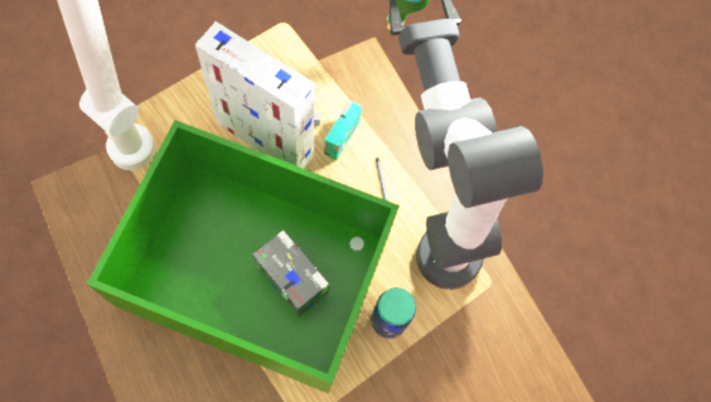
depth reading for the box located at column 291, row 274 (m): 1.22
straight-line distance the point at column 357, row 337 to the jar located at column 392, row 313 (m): 0.14
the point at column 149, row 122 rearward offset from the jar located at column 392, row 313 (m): 0.23
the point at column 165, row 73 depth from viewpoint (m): 2.42
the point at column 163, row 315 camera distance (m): 1.10
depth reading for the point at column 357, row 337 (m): 1.27
